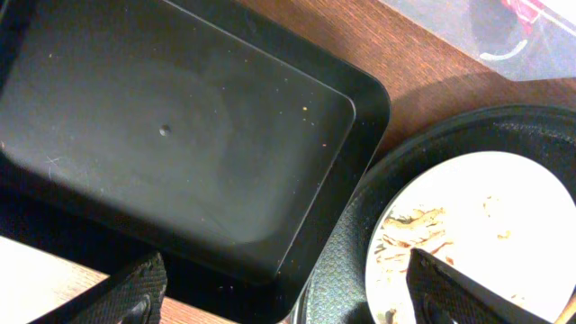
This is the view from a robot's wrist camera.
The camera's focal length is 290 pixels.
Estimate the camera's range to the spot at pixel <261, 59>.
21.5 cm.
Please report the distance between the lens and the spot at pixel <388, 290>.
24.2 cm.
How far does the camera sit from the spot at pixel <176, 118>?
21.4 cm.
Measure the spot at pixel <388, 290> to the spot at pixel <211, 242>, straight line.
15.0 cm.
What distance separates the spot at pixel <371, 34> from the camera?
22.3 cm.
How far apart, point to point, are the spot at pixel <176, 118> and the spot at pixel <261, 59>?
7.5 cm.
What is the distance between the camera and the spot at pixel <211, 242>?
22.8 cm.
